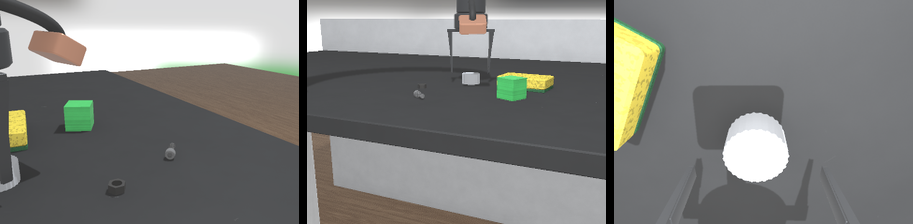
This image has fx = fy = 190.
From where the camera sits, does the cap at (755, 148) lie nearer than the spot at pixel (861, 164)? (Y/N)
Answer:
Y
Between the cap at (755, 148) and the spot at pixel (651, 19), what's the distance?
Answer:
9.4cm
Which is farther out, the spot at pixel (872, 95) or the spot at pixel (615, 216)?
Answer:
the spot at pixel (615, 216)
Estimate depth: the spot at pixel (651, 19).
Answer:
10.6cm
Not the pixel distance, the real one: how far is the spot at pixel (770, 210) from the spot at pixel (615, 216)?
Answer:
14.9cm
From where this photo was taken, how far away is the spot at pixel (770, 210)?
Answer:
17.4cm
Checking: how far is the spot at pixel (839, 169) from my camera right now?
Answer:
15.5cm
Calculate the distance from the spot at pixel (839, 169) to the spot at pixel (872, 95).
Answer:
6.3cm
